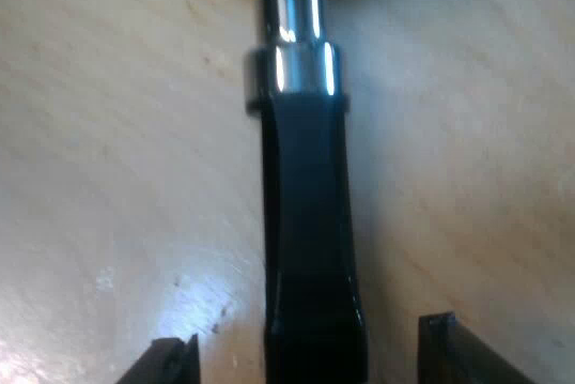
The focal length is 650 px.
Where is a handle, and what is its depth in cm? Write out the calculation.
Pixel: (309, 236)
Edges: (266, 246), (352, 243)
Size in pixels = √((352 - 266)² + (246 - 243)²) = 86 px
Actual size ≈ 2.1 cm
Depth = focal length · actual size / size in pixels = 650 · 2.1 / 86 = 15.9 cm
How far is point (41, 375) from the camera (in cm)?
18.0
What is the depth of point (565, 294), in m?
0.19
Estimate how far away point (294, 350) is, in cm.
15.4
